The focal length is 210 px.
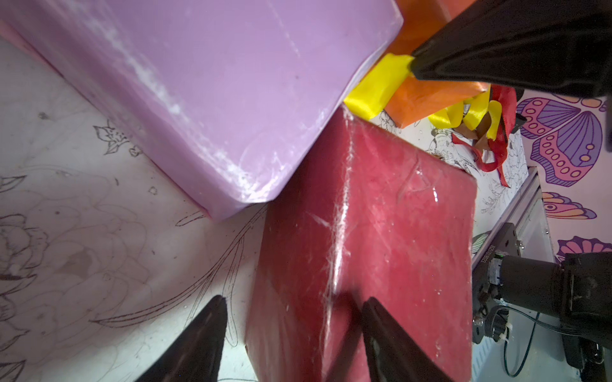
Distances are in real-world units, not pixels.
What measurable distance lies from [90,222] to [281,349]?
111 millimetres

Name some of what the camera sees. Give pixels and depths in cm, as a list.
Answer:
- dark red box (397, 231): 10.7 cm

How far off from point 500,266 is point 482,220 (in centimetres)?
6.3

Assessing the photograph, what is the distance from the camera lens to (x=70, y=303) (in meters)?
0.103

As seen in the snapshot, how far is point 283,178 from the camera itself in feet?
0.243

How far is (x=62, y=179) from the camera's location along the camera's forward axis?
10.3 cm

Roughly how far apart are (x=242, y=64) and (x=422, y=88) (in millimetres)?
170

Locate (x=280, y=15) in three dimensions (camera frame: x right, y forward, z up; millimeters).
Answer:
(-5, 77, 58)

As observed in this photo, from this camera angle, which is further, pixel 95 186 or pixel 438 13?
pixel 438 13

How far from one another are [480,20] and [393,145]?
6.4 cm

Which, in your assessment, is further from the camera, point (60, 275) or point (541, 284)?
point (541, 284)

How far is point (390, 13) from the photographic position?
0.110 metres

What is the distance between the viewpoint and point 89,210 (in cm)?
10.8

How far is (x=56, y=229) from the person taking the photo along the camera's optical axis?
0.101m

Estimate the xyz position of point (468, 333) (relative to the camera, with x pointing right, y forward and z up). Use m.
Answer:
(0.111, 0.136, -0.087)

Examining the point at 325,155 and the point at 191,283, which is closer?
the point at 325,155

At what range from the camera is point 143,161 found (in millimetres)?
120

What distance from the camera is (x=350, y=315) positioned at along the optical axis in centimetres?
8.9
